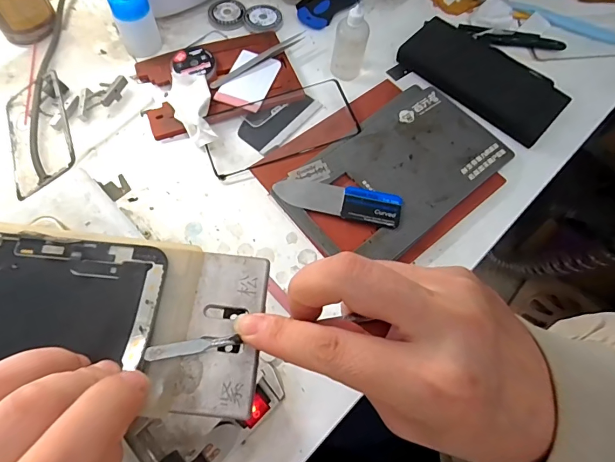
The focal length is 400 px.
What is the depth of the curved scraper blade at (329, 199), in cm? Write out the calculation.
Opposite edges: (272, 187), (401, 213)
Real size across the line of sight ≈ 12.5 cm
Size in pixels = sqrt((401 - 272)^2 + (213 - 187)^2) = 132 px
Depth = focal length * real size / size in pixels = 400 * 12.5 / 132 = 37.9 cm
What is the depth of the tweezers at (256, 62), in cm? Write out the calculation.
Opposite edges: (210, 87), (304, 34)
Real size across the line of sight ≈ 12.3 cm
Size in pixels = sqrt((304 - 210)^2 + (87 - 34)^2) = 108 px
Depth = focal length * real size / size in pixels = 400 * 12.3 / 108 = 45.6 cm
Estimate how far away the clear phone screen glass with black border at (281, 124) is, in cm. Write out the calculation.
Opposite edges: (206, 153), (350, 105)
Real size across the line of sight ≈ 15.9 cm
Size in pixels = sqrt((350 - 206)^2 + (153 - 105)^2) = 152 px
Depth = focal length * real size / size in pixels = 400 * 15.9 / 152 = 41.8 cm
